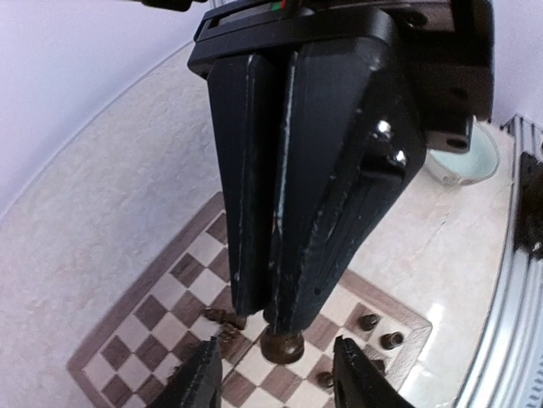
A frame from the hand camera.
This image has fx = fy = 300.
To center the gripper on the white bowl at <481, 159>, go left or right?
=> right
Along the line the hand is pointing, how far ahead of the fingertips does the white bowl at <481, 159> lie in inches? Number only.
=> 10.5
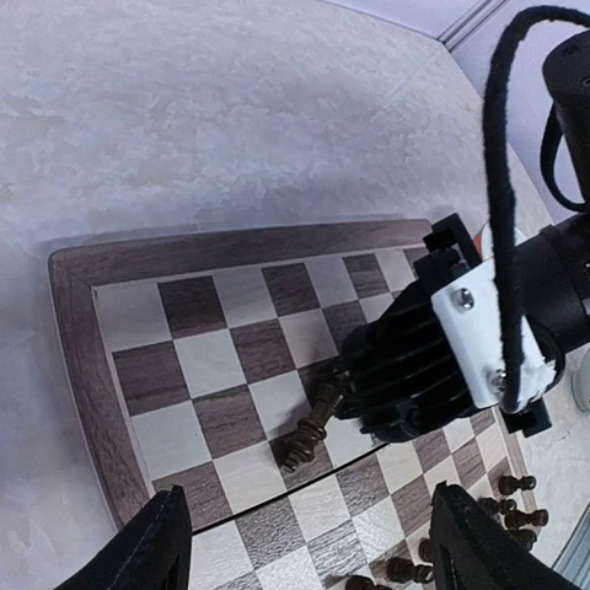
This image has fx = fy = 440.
To center the gripper on the dark pawn at <402, 570>, go left or right?
=> right
Along the line the hand is pointing, how far ahead of the fingertips does the dark pawn at <402, 570> lie in inches? Number only.
=> 2.2
